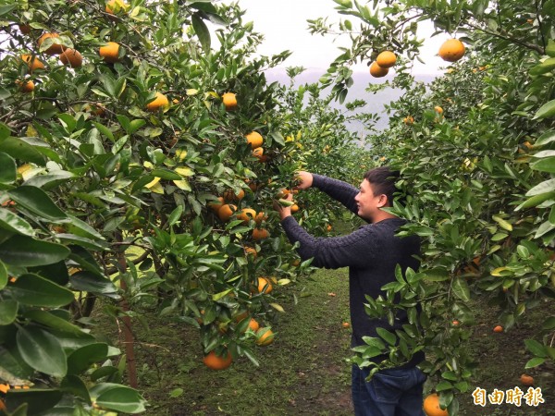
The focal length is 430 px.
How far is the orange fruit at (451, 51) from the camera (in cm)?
215.4
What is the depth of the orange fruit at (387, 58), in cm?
197.8
